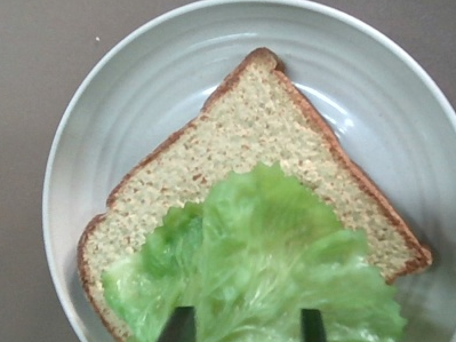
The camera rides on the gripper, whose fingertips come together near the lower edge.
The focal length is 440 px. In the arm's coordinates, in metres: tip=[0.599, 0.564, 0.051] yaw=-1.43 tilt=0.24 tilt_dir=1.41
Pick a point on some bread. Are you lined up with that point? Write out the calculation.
Bread: pixel (256, 119)
Going straight down, the gripper lands at: (249, 334)
Offset right in the image ≈ -0.005 m
Offset up in the image ≈ 0.081 m
Image right, in the arm's axes = (cos(yaw), sin(yaw)) = (cos(-1.43), sin(-1.43)) = (0.140, -0.990)
Image up, in the arm's axes = (-sin(yaw), cos(yaw)) = (0.990, 0.140)
Move = offset right × image right + offset up × image up = -0.005 × (0.140, -0.990) + 0.081 × (0.990, 0.140) = (0.079, 0.016) m
Target = tip + move = (0.599, 0.564) + (0.079, 0.016) = (0.678, 0.580) m
Distance to move = √(0.079² + 0.016²) = 0.081 m
Lined up (within 0.02 m)? 0.081 ≥ 0.02, so no
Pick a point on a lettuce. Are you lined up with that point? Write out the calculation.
Lettuce: pixel (261, 252)
Going straight down, the gripper lands at: (249, 334)
Offset right in the image ≈ 0.002 m
Offset up in the image ≈ 0.029 m
Image right, in the arm's axes = (cos(yaw), sin(yaw)) = (cos(-1.43), sin(-1.43)) = (0.140, -0.990)
Image up, in the arm's axes = (-sin(yaw), cos(yaw)) = (0.990, 0.140)
Move = offset right × image right + offset up × image up = 0.002 × (0.140, -0.990) + 0.029 × (0.990, 0.140) = (0.029, 0.002) m
Target = tip + move = (0.599, 0.564) + (0.029, 0.002) = (0.628, 0.566) m
Distance to move = √(0.029² + 0.002²) = 0.029 m
Lined up (within 0.02 m)? 0.029 ≥ 0.02, so no
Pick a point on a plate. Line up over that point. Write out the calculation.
Plate: pixel (393, 120)
Going straight down, the gripper lands at: (249, 334)
Offset right in the image ≈ 0.053 m
Offset up in the image ≈ 0.080 m
Image right, in the arm's axes = (cos(yaw), sin(yaw)) = (cos(-1.43), sin(-1.43)) = (0.140, -0.990)
Image up, in the arm's axes = (-sin(yaw), cos(yaw)) = (0.990, 0.140)
Move = offset right × image right + offset up × image up = 0.053 × (0.140, -0.990) + 0.080 × (0.990, 0.140) = (0.087, -0.041) m
Target = tip + move = (0.599, 0.564) + (0.087, -0.041) = (0.686, 0.523) m
Distance to move = √(0.087² + (-0.041)²) = 0.096 m
Lined up before moving (within 0.02 m)? 0.096 ≥ 0.02, so no
